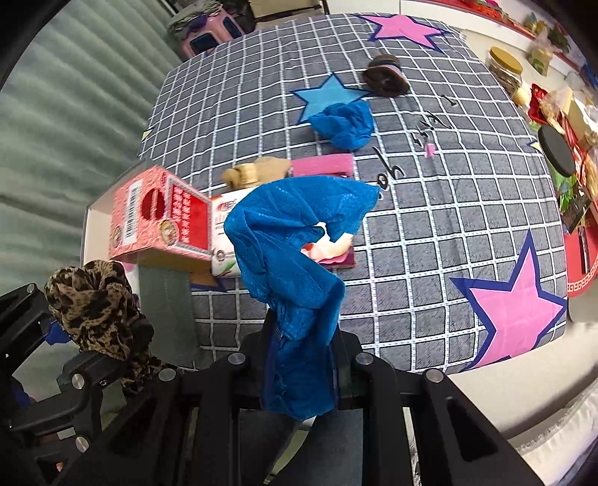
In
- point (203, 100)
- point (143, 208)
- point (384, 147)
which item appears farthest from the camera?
point (203, 100)

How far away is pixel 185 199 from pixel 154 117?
1.394ft

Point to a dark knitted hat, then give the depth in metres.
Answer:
(385, 77), 0.247 metres

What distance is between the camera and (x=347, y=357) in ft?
0.267

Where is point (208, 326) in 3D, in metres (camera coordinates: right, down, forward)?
(-0.128, 0.099, 0.291)

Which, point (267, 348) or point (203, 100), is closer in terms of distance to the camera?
point (267, 348)

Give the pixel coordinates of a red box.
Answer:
[159,214]

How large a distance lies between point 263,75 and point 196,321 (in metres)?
0.454

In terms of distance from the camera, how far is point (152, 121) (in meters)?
0.407

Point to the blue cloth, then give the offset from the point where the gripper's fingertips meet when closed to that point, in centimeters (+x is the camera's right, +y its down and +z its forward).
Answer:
(295,238), offset (-0.4, -4.4, -2.9)

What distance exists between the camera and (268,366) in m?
0.079

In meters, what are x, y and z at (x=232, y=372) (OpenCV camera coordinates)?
(-0.024, 0.041, 0.071)

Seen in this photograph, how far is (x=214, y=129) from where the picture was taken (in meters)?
0.345

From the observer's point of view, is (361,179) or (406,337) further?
(361,179)

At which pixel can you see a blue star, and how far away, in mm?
[323,95], 306 mm

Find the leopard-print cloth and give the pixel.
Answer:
[96,299]

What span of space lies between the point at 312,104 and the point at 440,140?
202 millimetres

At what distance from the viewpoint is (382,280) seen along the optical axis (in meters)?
0.252

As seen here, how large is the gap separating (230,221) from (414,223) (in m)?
0.228

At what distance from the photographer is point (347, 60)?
1.002 ft

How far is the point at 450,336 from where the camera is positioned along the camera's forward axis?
0.215 m

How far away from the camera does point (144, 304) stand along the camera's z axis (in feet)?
0.690

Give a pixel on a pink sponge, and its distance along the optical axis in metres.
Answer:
[323,165], 0.239 metres
